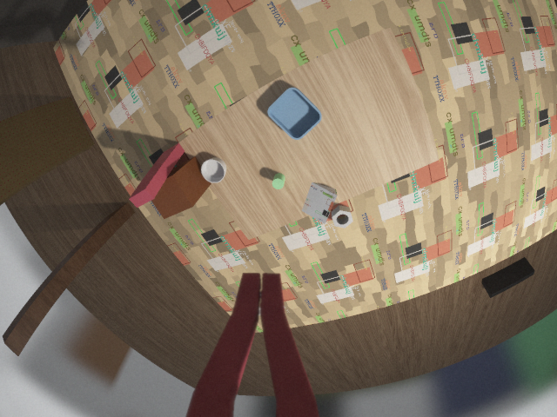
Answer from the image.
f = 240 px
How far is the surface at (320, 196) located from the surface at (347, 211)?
about 6.1cm
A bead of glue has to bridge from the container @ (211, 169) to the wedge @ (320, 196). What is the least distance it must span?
about 16.3cm
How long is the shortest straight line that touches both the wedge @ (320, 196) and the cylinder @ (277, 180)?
about 5.0cm
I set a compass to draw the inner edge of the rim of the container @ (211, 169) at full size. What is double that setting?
about 4.5cm
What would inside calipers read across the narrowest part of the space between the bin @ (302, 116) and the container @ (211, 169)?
about 12.6cm
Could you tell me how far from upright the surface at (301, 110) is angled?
about 90 deg
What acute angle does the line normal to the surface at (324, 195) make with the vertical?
about 27 deg
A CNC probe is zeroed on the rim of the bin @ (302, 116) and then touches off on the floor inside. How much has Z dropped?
about 1.9cm
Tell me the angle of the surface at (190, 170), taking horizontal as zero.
about 90 deg
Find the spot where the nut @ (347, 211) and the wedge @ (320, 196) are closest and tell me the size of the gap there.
about 0.9cm
